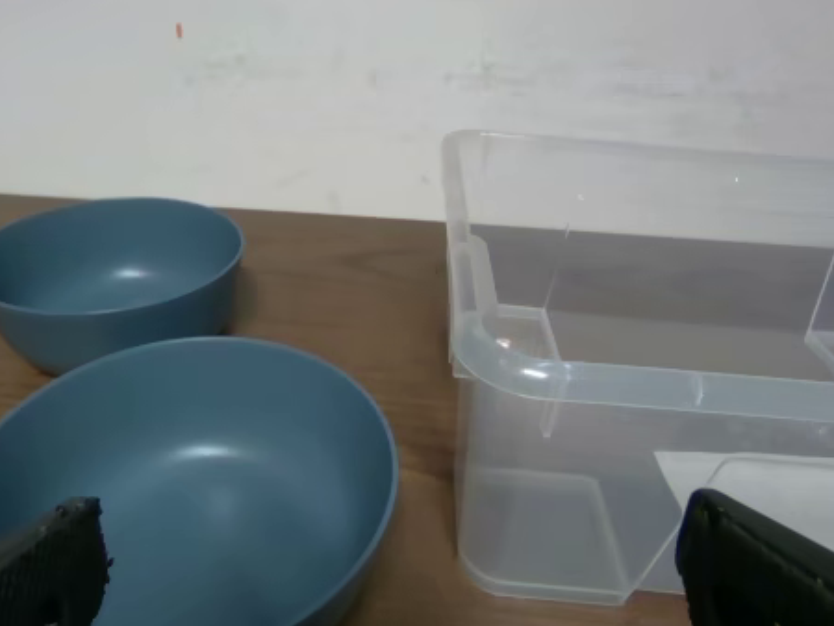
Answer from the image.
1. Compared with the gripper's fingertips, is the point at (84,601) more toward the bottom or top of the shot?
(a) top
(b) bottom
b
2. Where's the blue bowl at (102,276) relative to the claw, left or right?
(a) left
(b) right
a
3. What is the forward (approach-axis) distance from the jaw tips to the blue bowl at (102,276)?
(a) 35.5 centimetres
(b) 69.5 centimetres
a
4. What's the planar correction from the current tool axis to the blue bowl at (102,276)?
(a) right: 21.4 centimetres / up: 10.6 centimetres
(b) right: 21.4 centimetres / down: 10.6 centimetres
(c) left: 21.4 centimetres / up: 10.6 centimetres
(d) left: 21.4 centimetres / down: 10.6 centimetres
d
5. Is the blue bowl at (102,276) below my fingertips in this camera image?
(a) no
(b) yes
a
